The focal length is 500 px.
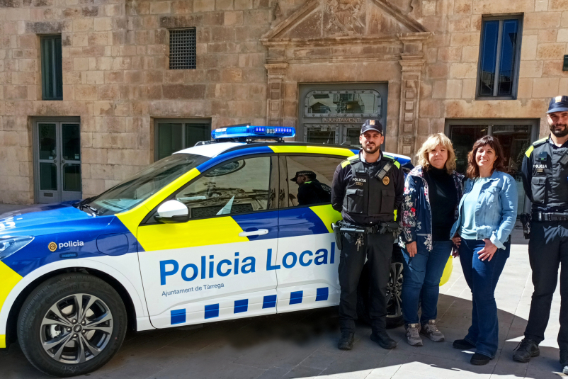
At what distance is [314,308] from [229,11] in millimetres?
9193

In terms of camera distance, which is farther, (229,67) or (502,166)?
(229,67)

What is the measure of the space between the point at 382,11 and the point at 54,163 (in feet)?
30.4

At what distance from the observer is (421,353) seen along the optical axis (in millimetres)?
4328

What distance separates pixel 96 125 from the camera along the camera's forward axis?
508 inches

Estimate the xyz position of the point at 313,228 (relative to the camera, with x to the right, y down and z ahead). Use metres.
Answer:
(0.26, 0.34, 4.41)

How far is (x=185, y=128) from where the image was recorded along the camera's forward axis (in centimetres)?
1264

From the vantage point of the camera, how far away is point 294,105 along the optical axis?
1168cm

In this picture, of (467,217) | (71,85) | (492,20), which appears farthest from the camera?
(71,85)

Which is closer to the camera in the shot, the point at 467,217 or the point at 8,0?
the point at 467,217

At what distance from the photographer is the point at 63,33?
42.5 ft

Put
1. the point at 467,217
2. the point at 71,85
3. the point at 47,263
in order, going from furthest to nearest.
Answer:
the point at 71,85, the point at 467,217, the point at 47,263

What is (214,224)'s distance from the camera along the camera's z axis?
13.2 feet

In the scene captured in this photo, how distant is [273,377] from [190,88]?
9577mm

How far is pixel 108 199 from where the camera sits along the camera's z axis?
14.5ft

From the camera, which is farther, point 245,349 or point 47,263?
point 245,349

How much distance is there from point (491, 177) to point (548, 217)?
1.66 ft

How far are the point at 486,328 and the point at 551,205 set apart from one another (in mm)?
1118

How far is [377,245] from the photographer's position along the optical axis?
431 centimetres

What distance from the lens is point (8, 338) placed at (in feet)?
11.6

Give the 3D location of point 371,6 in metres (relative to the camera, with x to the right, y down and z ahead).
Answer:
(1.88, -3.93, 11.02)

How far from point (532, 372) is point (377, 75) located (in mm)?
8151

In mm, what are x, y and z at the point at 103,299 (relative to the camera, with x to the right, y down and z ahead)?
(-1347, 820, 3706)
